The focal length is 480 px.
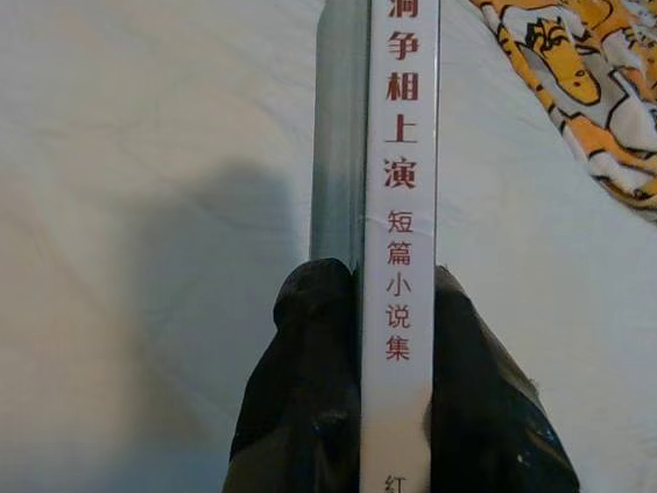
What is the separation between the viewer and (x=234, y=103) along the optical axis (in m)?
0.350

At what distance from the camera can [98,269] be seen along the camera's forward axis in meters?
0.244

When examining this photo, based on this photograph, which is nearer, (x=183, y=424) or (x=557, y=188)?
(x=183, y=424)

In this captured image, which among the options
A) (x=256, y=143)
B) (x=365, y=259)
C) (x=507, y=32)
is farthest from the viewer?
(x=507, y=32)

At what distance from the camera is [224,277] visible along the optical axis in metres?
0.273

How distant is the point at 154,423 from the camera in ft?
0.723

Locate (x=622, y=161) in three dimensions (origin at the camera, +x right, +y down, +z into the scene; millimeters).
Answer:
(355, -102, 559)

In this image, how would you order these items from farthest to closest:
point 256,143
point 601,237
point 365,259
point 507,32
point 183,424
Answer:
point 507,32, point 601,237, point 256,143, point 183,424, point 365,259

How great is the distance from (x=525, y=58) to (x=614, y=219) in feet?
0.772

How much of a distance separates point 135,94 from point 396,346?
30.8 cm

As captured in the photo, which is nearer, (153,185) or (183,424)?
(183,424)

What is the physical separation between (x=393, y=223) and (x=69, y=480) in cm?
20.1

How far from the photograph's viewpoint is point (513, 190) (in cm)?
45.3

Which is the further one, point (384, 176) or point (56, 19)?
point (56, 19)

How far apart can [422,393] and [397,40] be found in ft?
0.170

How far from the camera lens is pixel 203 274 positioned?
0.881ft

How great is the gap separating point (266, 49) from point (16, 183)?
230mm

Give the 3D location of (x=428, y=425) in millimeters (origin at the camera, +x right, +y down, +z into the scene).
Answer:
(13, 23, 61)

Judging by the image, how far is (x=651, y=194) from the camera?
533 millimetres

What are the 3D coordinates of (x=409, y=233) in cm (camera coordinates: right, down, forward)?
(1.2, -0.2, 6.7)

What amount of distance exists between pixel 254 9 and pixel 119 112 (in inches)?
7.35

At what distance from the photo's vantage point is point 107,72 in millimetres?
314

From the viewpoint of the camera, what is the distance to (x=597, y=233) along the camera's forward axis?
0.480 meters
